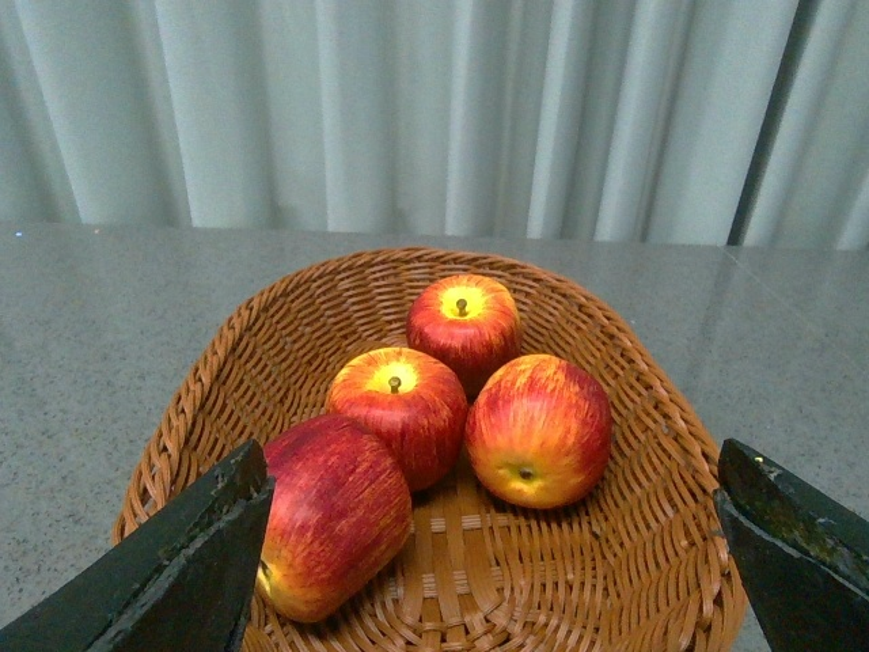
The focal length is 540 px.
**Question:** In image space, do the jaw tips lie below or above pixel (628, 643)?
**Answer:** above

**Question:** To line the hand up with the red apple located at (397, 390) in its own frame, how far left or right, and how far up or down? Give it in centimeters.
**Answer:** left: 2.6 centimeters and down: 7.9 centimeters

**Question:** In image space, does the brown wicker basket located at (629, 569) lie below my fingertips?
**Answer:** yes

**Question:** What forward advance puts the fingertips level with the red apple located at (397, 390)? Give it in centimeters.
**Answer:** roughly 12.8 centimeters

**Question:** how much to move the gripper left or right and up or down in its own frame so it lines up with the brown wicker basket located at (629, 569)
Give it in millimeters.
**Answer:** right: 72 millimeters and down: 128 millimeters

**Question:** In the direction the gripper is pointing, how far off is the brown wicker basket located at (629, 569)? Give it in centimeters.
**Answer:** roughly 6.8 centimeters

